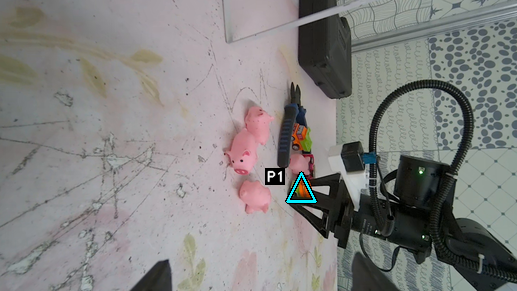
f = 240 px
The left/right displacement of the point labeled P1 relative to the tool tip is 6.5 cm right.
